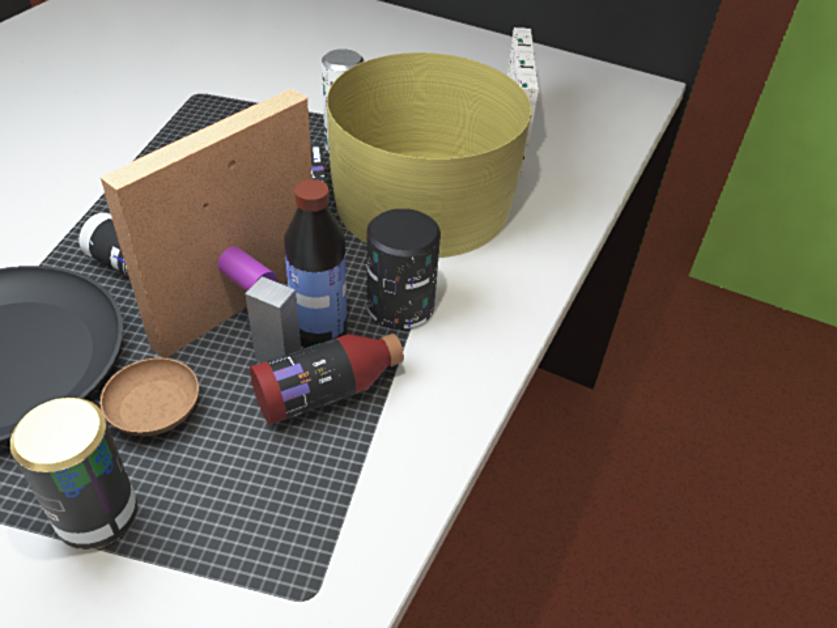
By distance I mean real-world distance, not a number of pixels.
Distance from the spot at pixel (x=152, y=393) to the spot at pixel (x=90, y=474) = 17.6 cm
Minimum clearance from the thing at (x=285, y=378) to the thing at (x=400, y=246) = 3.6 cm
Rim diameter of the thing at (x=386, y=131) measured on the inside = 23.1 cm
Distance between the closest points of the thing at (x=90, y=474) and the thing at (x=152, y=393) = 3.9 cm
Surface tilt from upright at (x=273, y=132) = 0 deg
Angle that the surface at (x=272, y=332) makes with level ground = 90 deg
